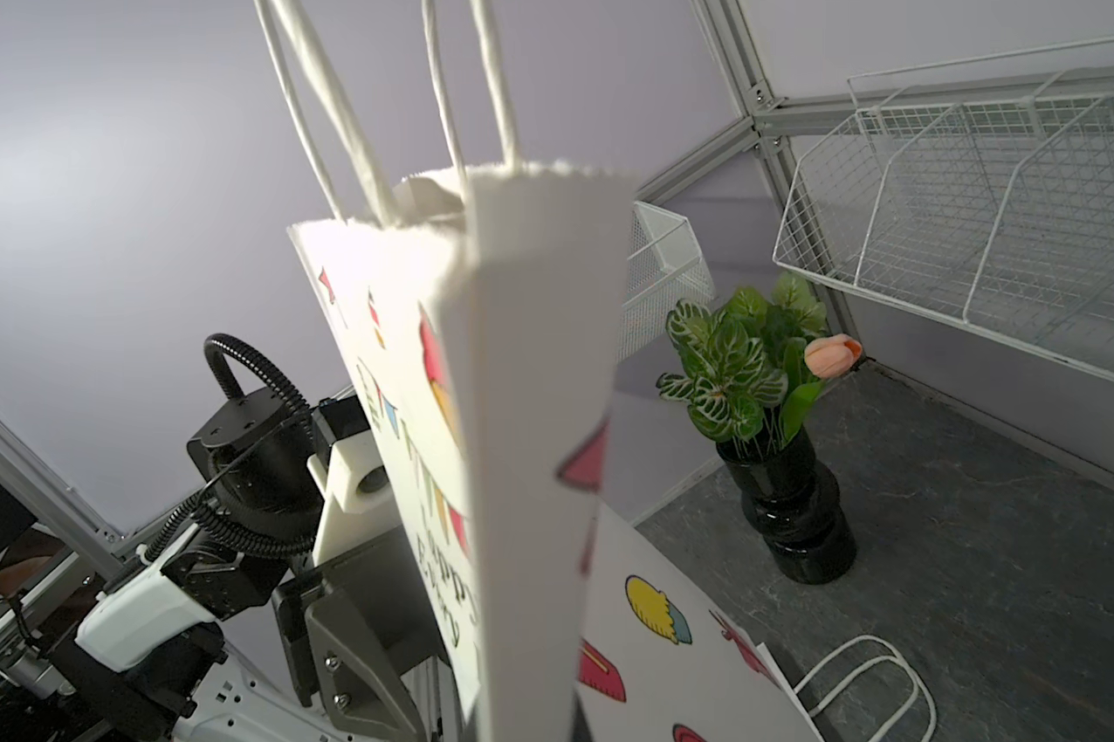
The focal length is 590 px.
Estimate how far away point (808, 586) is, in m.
0.66
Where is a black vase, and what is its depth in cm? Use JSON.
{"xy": [791, 492], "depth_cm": 61.0}
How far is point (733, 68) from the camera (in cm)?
75.2
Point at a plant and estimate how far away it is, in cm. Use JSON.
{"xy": [751, 387], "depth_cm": 55.4}
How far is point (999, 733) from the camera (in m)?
0.47
